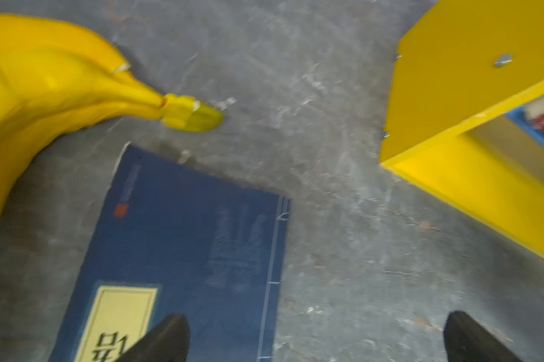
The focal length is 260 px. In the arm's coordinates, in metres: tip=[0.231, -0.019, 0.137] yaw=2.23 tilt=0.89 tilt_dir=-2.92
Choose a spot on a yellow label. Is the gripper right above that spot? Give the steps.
Yellow label: at (118, 322)
Going straight down, the gripper lands at: (236, 302)
Error right in the picture ≈ -0.069 m
Error up in the picture ≈ -0.005 m
Picture right, in the arm's axes = (cos(yaw), sin(yaw)) = (cos(2.23), sin(2.23)) = (-0.612, 0.790)
Picture up, in the arm's axes = (-sin(yaw), cos(yaw)) = (-0.790, -0.612)
Move = error right × picture right + error up × picture up = -0.069 × (-0.612, 0.790) + (-0.005) × (-0.790, -0.612) = (0.046, -0.051) m
Goal = tip + move = (0.231, -0.019) + (0.046, -0.051) = (0.277, -0.070) m
Length of the move = √(0.046² + (-0.051)²) = 0.069 m
Lined up (within 0.02 m)? 0.069 ≥ 0.02, so no
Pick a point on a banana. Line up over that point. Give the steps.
Banana: at (33, 78)
Going straight down, the gripper lands at: (236, 302)
Error right in the picture ≈ -0.122 m
Error up in the picture ≈ 0.110 m
Picture right, in the arm's axes = (cos(yaw), sin(yaw)) = (cos(2.23), sin(2.23)) = (-0.612, 0.790)
Picture up, in the arm's axes = (-sin(yaw), cos(yaw)) = (-0.790, -0.612)
Move = error right × picture right + error up × picture up = -0.122 × (-0.612, 0.790) + 0.110 × (-0.790, -0.612) = (-0.012, -0.164) m
Goal = tip + move = (0.231, -0.019) + (-0.012, -0.164) = (0.219, -0.183) m
Length of the move = √((-0.012)² + (-0.164)²) = 0.164 m
Lined up before the move (within 0.02 m)? 0.164 ≥ 0.02, so no
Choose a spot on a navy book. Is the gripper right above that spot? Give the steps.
Navy book: at (184, 253)
Going straight down, the gripper lands at: (236, 302)
Error right in the picture ≈ -0.039 m
Error up in the picture ≈ 0.031 m
Picture right, in the arm's axes = (cos(yaw), sin(yaw)) = (cos(2.23), sin(2.23)) = (-0.612, 0.790)
Picture up, in the arm's axes = (-sin(yaw), cos(yaw)) = (-0.790, -0.612)
Move = error right × picture right + error up × picture up = -0.039 × (-0.612, 0.790) + 0.031 × (-0.790, -0.612) = (-0.001, -0.050) m
Goal = tip + move = (0.231, -0.019) + (-0.001, -0.050) = (0.230, -0.069) m
Length of the move = √((-0.001)² + (-0.050)²) = 0.050 m
Lined up (within 0.02 m)? 0.050 ≥ 0.02, so no
